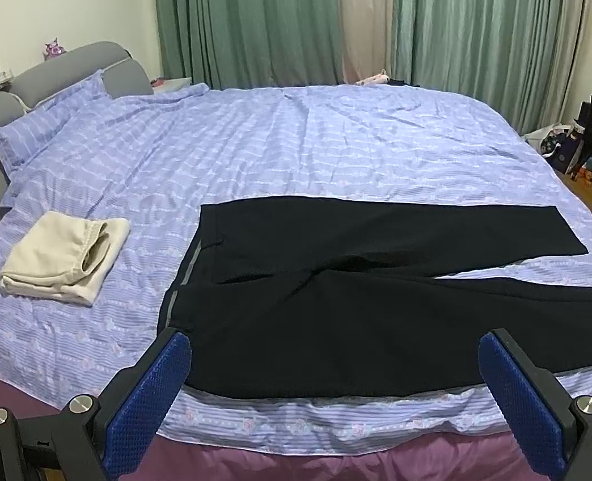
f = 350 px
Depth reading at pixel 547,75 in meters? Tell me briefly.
2.01m, roughly.
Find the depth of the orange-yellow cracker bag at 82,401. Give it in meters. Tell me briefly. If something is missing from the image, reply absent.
absent
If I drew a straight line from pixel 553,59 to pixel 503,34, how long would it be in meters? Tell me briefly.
That's roughly 0.54m.
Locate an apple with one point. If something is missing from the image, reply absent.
absent
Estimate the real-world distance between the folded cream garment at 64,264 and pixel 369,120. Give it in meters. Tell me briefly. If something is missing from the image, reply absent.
Roughly 1.08m in a straight line.
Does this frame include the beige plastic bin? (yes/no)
No.
